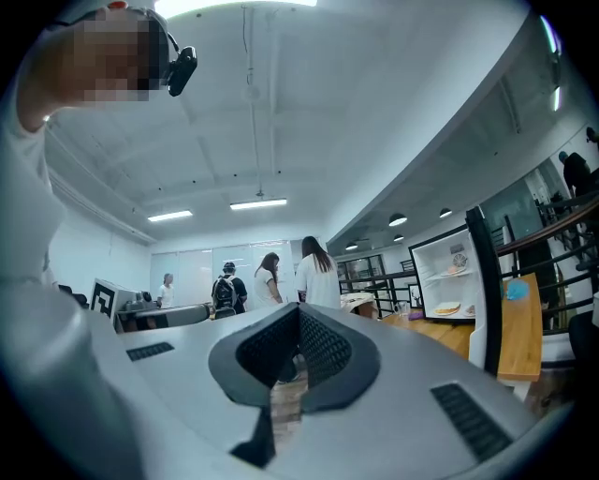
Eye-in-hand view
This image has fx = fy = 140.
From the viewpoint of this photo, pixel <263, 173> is 10.7 ft away.
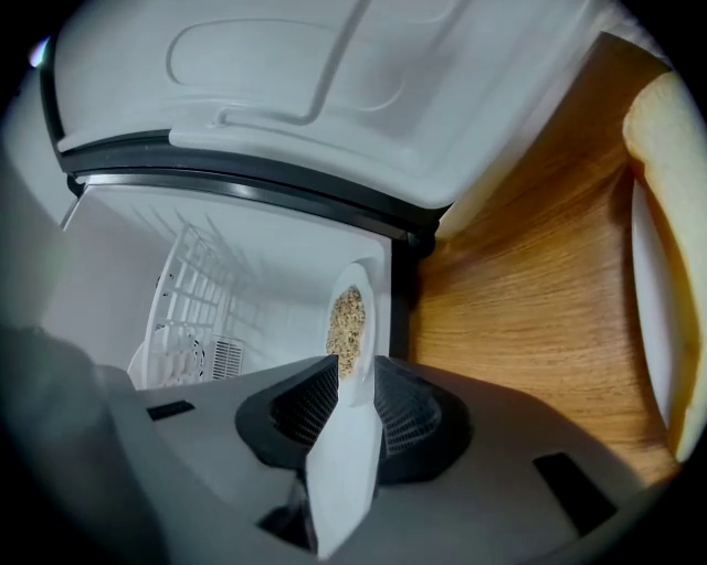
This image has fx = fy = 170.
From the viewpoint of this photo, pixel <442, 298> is 0.5 ft away.
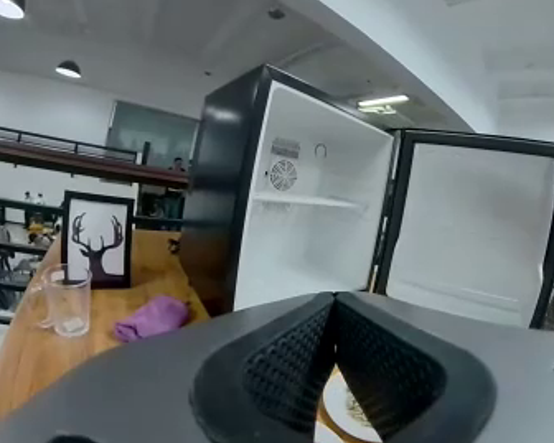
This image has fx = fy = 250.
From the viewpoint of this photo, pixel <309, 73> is 12.5 ft away.
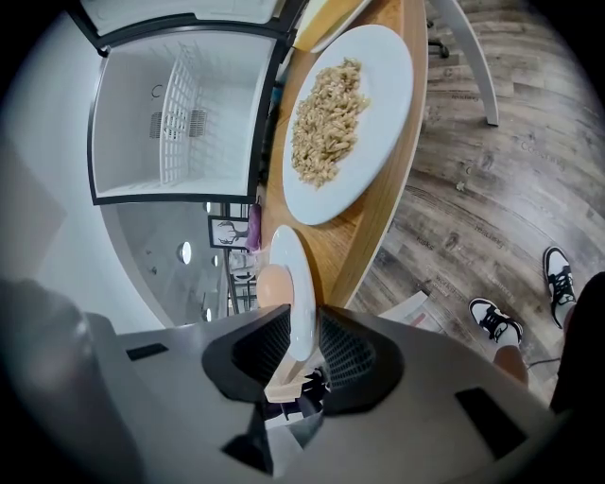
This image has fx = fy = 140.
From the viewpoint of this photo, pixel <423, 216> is 2.0 ft away.
